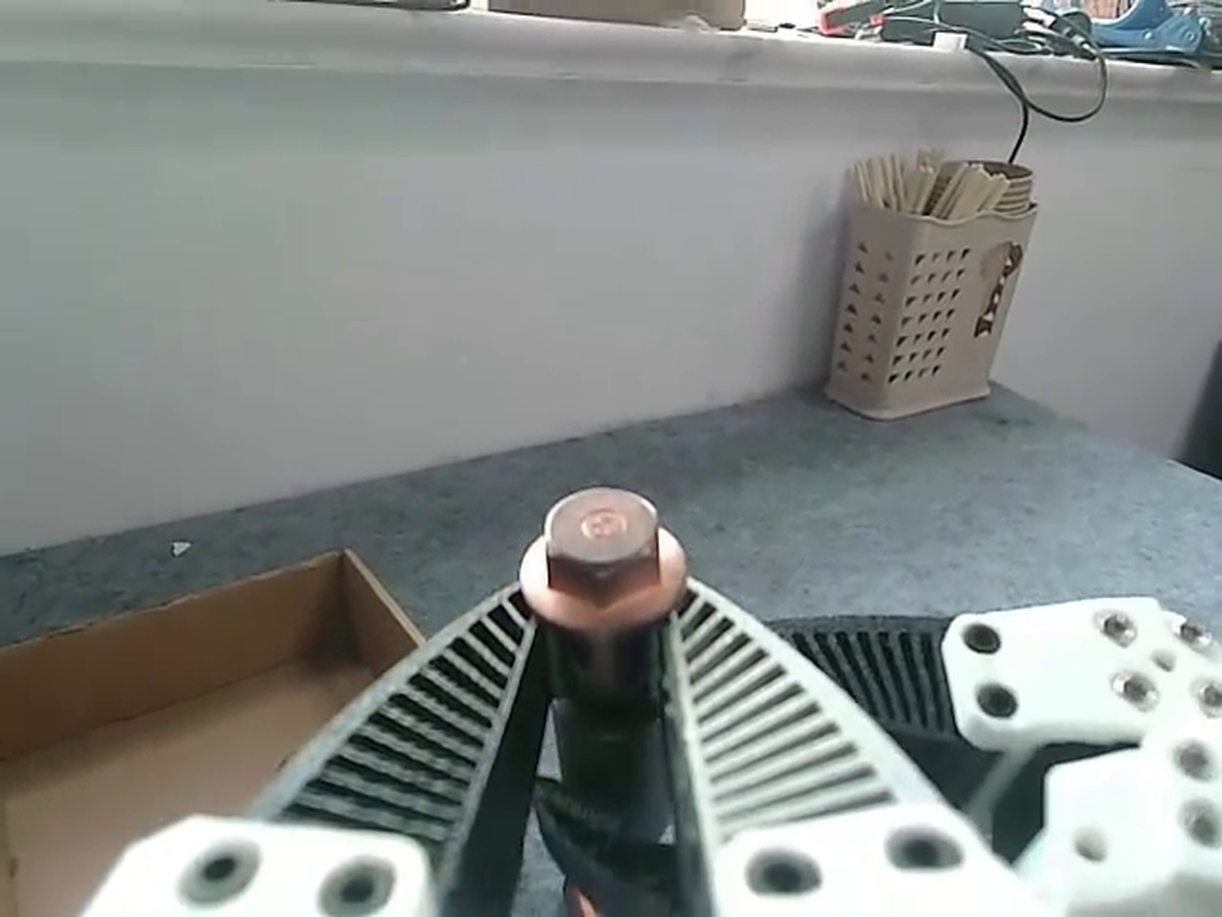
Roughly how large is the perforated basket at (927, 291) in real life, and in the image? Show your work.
Real size ≈ 15.4 cm
Opposite edges: (915, 410), (943, 221)
Apparent size = √((943 − 915)² + (410 − 221)²) = 191 px
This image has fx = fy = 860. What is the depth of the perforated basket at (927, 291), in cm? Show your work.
Distance from the camera = focal length × real size ÷ apparent size = 860 × 15.4 ÷ 191 = 69.3 cm
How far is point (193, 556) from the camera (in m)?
0.459
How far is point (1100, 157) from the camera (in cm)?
75.2
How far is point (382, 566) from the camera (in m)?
0.464
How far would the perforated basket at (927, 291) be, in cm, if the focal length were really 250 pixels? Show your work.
Distance from the camera = focal length × real size ÷ apparent size = 250 × 15.4 ÷ 191 = 20.2 cm
